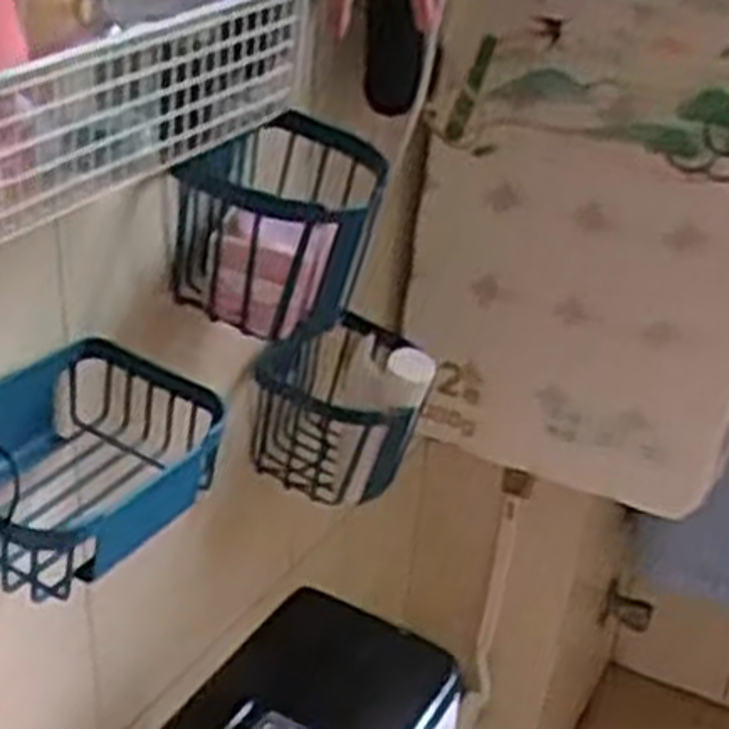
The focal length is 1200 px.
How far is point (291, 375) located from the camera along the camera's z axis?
37.81 inches

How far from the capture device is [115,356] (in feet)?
2.456

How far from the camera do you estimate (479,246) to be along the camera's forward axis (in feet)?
3.597

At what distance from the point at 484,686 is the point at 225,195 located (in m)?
0.844

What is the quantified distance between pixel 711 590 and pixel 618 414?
55.4 centimetres

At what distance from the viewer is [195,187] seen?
30.25 inches

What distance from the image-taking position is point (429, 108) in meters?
1.020

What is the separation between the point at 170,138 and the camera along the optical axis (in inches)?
24.49

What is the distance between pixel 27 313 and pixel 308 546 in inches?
25.74

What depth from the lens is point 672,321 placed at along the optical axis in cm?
106.7

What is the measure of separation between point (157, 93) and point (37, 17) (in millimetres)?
68

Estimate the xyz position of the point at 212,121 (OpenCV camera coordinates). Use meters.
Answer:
(-0.082, -0.125, 0.656)

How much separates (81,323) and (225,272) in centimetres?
10.4

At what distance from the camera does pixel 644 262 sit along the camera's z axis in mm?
1053

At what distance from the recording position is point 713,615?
64.15 inches

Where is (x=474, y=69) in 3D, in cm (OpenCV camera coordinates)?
(8.0, -22.2, 100.3)

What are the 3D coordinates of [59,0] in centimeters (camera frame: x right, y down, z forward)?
(-14.5, -16.9, 58.8)
